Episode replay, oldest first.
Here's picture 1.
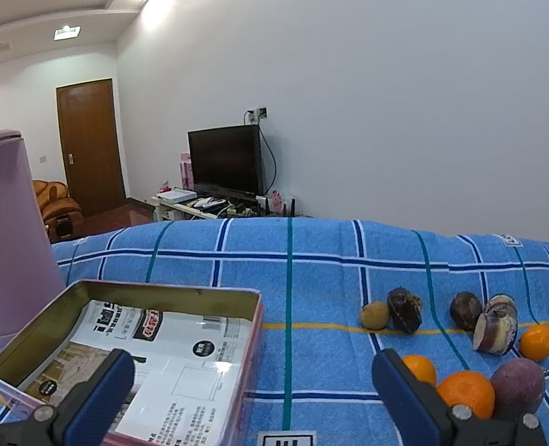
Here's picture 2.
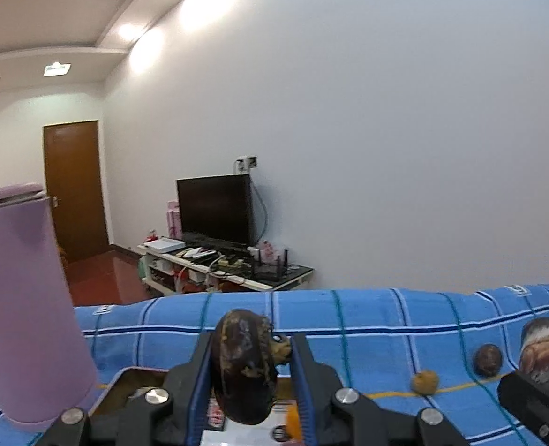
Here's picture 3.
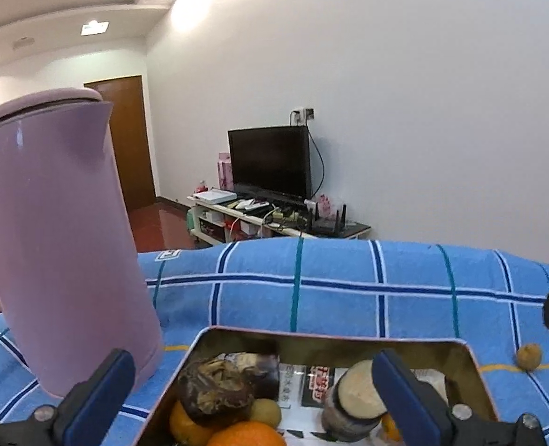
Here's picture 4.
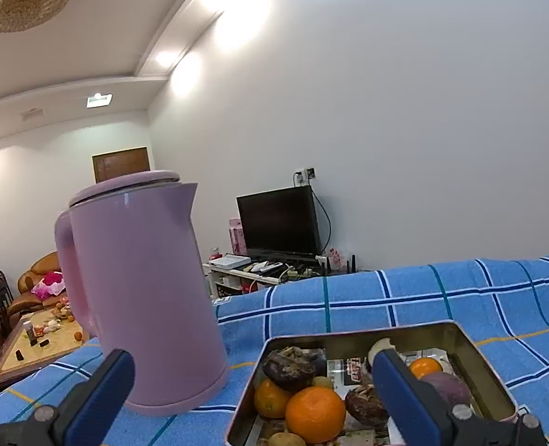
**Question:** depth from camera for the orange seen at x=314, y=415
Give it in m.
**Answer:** 0.17 meters.

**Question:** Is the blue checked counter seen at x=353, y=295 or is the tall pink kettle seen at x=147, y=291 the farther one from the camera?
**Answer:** The blue checked counter.

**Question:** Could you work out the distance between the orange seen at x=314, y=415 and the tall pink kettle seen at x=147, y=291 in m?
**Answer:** 0.17 meters.

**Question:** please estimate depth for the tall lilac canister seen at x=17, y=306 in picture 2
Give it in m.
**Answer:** 0.16 meters.

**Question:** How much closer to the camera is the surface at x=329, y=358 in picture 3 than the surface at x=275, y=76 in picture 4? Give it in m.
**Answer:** 1.76 meters.

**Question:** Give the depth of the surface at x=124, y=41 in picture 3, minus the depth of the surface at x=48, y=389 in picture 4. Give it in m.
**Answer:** 3.09 meters.

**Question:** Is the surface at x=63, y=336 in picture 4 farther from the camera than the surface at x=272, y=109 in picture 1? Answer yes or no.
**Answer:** No.

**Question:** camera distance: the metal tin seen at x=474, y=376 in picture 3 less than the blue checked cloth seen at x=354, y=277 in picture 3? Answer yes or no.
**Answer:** Yes.

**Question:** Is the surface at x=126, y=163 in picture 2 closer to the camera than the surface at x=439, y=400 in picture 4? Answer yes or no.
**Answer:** No.

